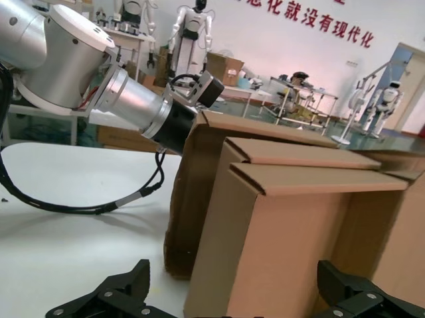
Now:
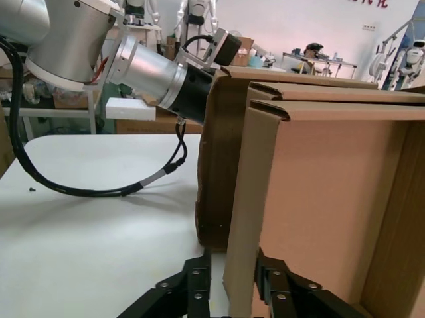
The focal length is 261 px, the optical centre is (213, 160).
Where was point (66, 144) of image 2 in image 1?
[45, 154]
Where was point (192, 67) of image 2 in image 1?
[177, 103]
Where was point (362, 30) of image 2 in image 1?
[345, 65]
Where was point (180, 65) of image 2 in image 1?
[166, 101]
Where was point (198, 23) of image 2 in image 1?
[192, 38]
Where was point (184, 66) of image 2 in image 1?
[170, 102]
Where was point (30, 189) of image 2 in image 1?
[2, 200]
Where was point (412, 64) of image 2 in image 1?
[387, 102]
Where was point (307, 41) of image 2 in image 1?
[294, 69]
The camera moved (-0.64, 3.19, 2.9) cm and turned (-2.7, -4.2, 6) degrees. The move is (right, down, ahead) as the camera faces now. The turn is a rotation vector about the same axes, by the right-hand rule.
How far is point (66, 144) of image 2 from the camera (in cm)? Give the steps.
Match in image 1: (45, 154)
Lens distortion: small
Without the rotation = (45, 154) rotated by (2.7, 4.2, -6) degrees = (70, 158)
Parallax in y = 158 - 144 = 14 px
Pixels from centre = 158 - 160 = -2 px
Depth = (focal length × move down - pixels from centre × move ahead) / parallax = (261 × 3.19 - (-2) × 2.9) / 14 = (832.59 - (-5.8)) / 14 = 838.39 / 14 = 59.9 cm
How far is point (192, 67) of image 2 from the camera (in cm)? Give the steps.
Match in image 1: (177, 103)
Lens distortion: small
Without the rotation = (177, 103) rotated by (2.7, 4.2, -6) degrees = (190, 94)
Parallax in y = 94 - 67 = 27 px
Pixels from centre = 94 - 160 = -66 px
Depth = (focal length × move down - pixels from centre × move ahead) / parallax = (261 × 3.19 - (-66) × 2.9) / 27 = (832.59 - (-191.4)) / 27 = 1023.99 / 27 = 37.9 cm
